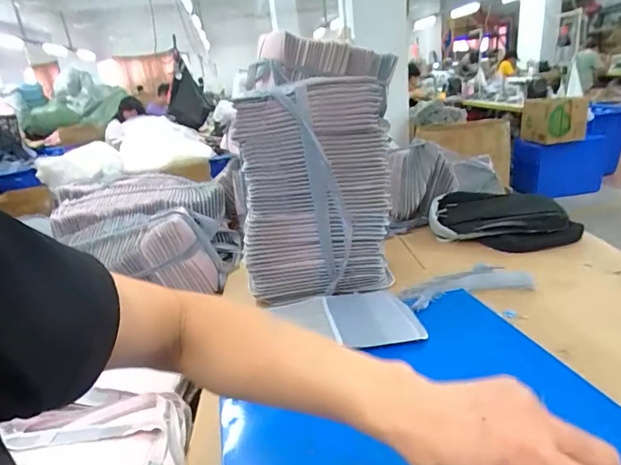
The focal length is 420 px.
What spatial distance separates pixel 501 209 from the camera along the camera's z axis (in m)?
1.25

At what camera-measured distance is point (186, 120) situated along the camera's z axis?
8.497ft

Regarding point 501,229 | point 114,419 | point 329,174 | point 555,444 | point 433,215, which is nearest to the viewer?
point 555,444

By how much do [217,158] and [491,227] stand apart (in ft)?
5.95

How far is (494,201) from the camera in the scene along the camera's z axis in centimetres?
132.6

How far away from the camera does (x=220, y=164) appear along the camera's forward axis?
8.648 feet

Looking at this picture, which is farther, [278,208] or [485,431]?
[278,208]

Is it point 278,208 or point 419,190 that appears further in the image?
point 419,190

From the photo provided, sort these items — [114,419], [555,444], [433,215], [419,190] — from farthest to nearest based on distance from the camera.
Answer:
[419,190] > [433,215] > [114,419] > [555,444]

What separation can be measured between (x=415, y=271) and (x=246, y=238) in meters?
0.48

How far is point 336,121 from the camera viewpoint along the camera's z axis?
0.86 meters

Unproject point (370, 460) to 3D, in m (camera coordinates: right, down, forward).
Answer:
(0.083, 0.318, 0.588)

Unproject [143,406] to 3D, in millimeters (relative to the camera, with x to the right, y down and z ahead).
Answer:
(-293, 306, 740)

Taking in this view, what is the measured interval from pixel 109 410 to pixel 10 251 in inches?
23.61

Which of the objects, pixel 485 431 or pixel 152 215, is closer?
pixel 485 431

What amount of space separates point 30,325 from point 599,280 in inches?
42.96

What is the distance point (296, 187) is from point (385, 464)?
0.55 meters

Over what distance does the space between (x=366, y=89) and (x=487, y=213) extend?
642mm

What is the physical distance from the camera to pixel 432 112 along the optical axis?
107.21 inches

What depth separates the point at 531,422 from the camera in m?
0.26

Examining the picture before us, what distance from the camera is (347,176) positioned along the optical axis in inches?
35.68

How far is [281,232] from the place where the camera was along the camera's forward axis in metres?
0.95

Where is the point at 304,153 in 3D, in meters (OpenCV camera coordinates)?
(-0.013, -0.163, 0.872)
